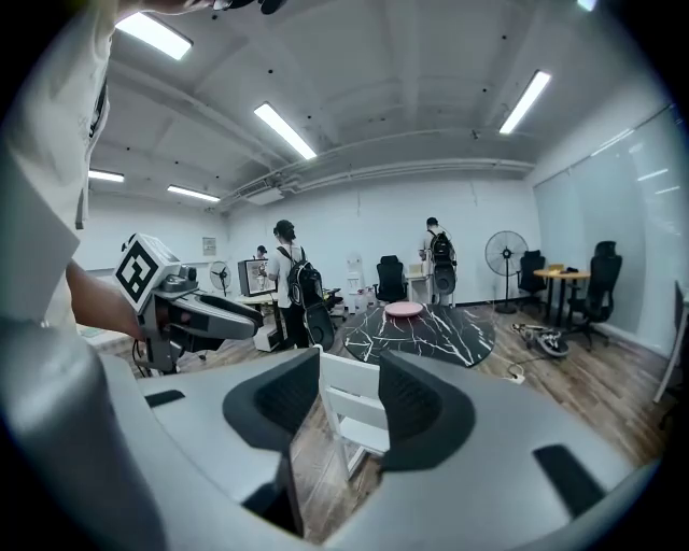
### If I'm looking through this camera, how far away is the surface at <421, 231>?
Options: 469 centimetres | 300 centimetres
300 centimetres

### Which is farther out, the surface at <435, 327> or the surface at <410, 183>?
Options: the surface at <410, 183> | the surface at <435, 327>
the surface at <410, 183>

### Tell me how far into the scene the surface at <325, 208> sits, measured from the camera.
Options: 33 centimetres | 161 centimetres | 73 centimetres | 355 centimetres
355 centimetres

